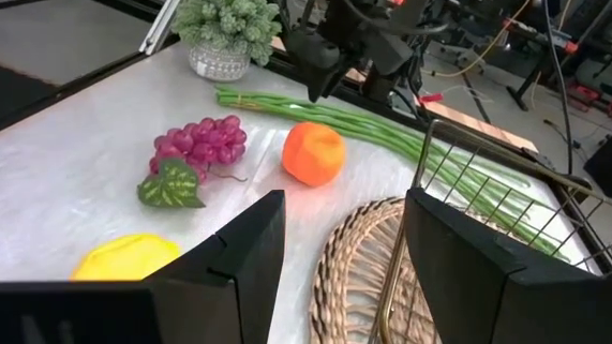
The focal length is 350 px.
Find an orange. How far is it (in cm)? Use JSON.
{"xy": [313, 158], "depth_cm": 38.4}
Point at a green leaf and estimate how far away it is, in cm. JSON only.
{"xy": [167, 190], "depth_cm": 30.4}
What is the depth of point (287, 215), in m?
0.363
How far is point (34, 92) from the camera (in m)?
0.386
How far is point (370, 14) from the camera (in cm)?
39.2
